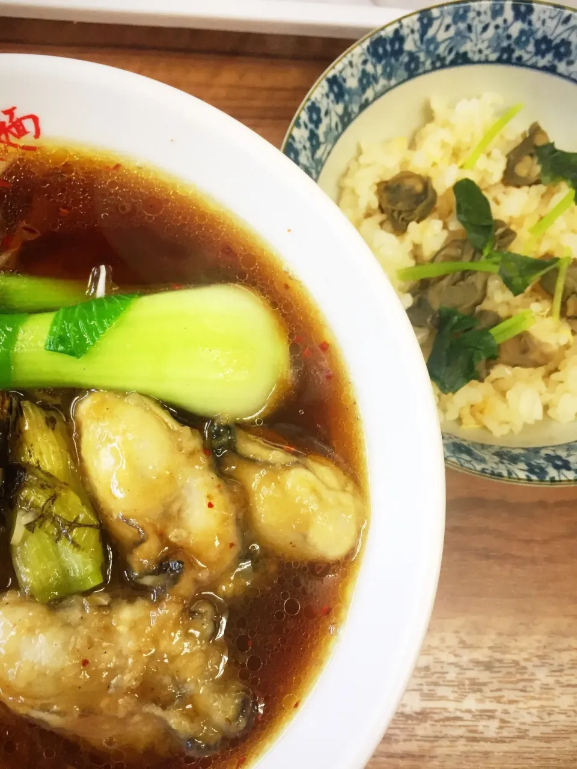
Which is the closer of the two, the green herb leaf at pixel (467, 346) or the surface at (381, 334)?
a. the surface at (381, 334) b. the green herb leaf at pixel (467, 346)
a.
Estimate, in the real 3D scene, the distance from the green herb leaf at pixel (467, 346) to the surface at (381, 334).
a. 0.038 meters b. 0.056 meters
b.
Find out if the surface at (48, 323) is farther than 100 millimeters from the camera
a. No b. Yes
b.
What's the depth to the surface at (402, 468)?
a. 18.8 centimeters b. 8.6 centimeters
a.
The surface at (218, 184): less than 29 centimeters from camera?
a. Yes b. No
a.
